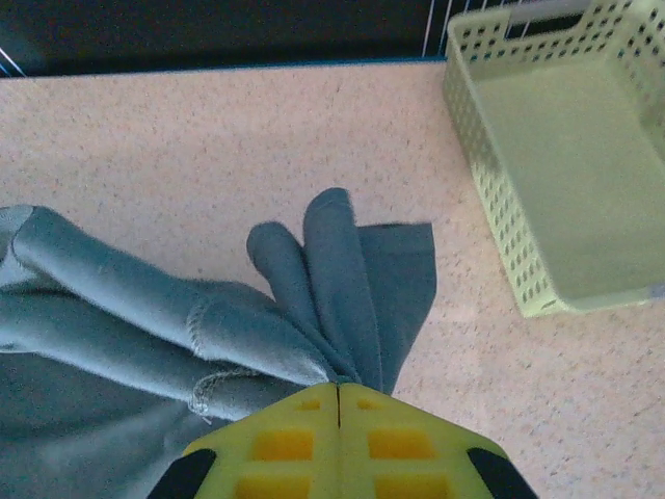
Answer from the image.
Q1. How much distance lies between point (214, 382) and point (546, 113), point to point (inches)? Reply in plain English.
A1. About 17.5 inches, straight-line.

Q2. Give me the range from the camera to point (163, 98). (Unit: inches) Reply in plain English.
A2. Point (163, 98) sits about 18.6 inches away.

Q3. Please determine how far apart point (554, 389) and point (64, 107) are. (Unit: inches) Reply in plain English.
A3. Roughly 23.4 inches.

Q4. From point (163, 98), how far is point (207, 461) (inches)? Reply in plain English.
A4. About 19.6 inches apart.

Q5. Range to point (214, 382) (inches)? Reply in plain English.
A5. About 5.6 inches from the camera.

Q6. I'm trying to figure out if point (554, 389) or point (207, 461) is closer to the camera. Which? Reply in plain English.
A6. Point (207, 461) is nearer.

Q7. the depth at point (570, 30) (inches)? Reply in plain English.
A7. Maybe 16.2 inches.

